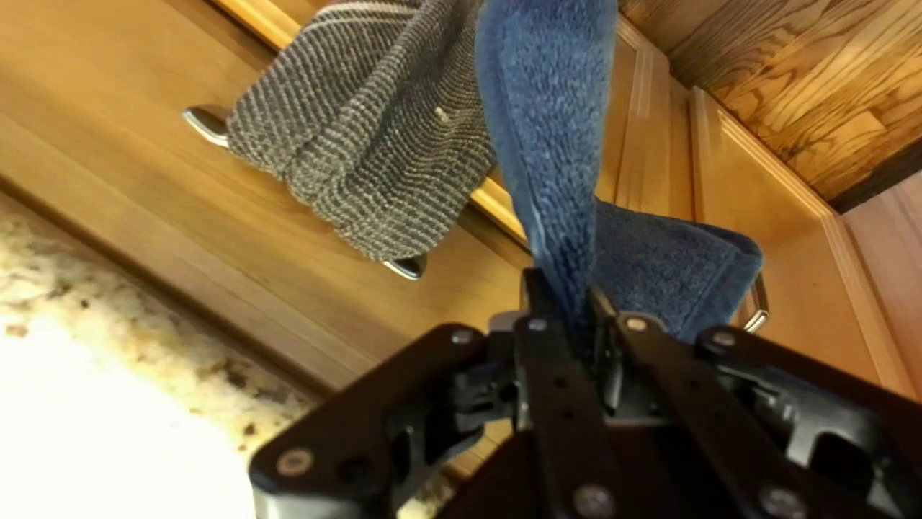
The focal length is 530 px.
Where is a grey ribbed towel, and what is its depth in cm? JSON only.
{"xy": [356, 121], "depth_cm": 22.5}
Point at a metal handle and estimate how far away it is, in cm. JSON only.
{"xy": [760, 298], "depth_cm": 42.7}
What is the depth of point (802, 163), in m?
0.974
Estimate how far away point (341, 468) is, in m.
0.085
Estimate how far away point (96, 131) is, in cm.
20.0
